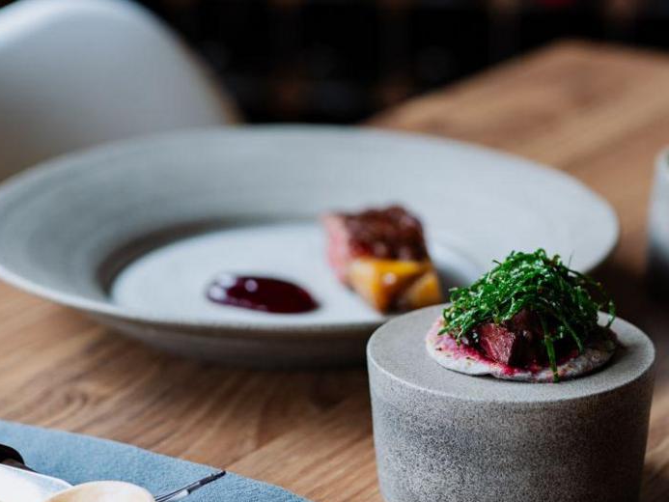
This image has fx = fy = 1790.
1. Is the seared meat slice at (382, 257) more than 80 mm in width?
No
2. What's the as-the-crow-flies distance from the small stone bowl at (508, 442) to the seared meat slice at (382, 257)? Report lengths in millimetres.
197 mm
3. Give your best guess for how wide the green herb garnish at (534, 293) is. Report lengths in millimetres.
54 mm
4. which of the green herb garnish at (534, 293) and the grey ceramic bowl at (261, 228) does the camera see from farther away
The grey ceramic bowl
